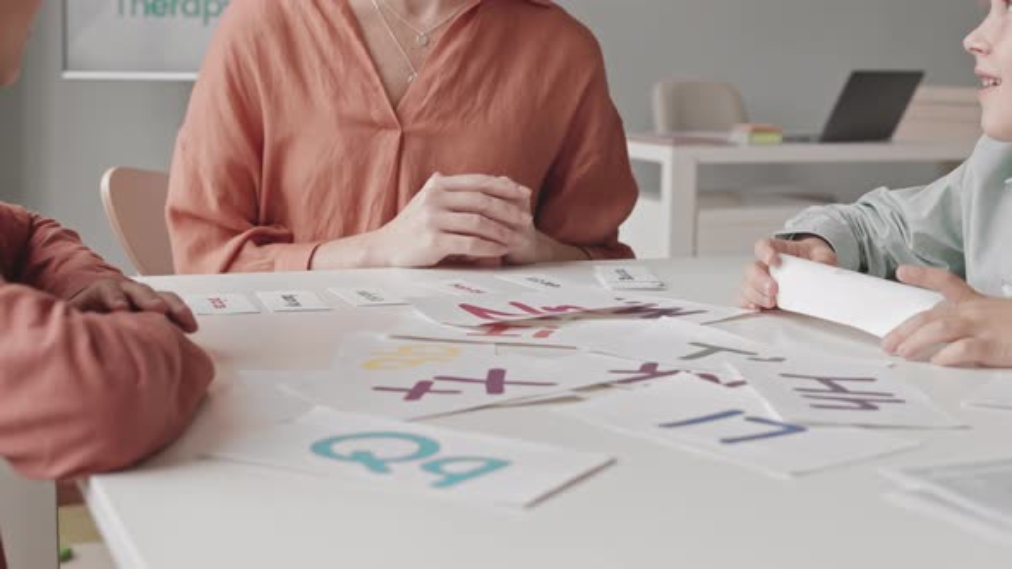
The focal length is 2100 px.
> How big is the laptop along its longest side?
34 centimeters.
> how far away is the laptop from the camera in this shot
461 centimeters.
